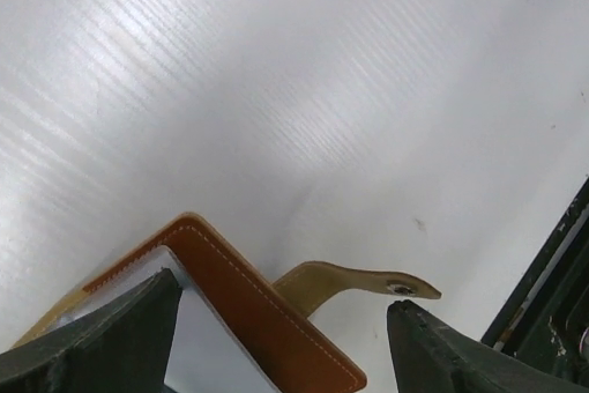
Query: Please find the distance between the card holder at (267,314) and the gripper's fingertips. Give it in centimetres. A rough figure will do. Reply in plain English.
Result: 1 cm, roughly.
